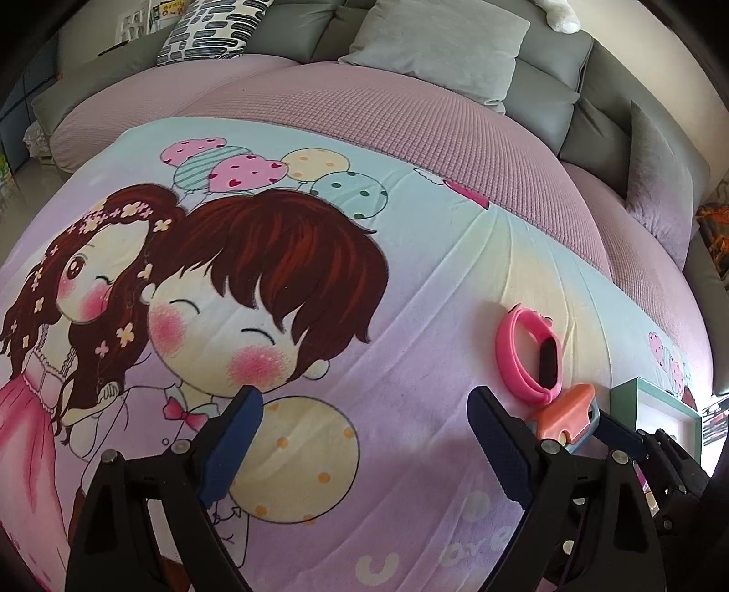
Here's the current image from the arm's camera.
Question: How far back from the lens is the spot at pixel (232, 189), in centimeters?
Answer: Around 17.3cm

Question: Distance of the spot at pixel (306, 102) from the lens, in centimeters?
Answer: Around 30.1cm

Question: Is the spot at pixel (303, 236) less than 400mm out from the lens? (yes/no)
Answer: Yes

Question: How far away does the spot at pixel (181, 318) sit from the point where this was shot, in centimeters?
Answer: Around 12.7cm

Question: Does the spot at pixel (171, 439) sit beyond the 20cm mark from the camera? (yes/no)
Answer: No

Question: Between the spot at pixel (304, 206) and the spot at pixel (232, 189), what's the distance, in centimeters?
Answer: Around 5.8cm

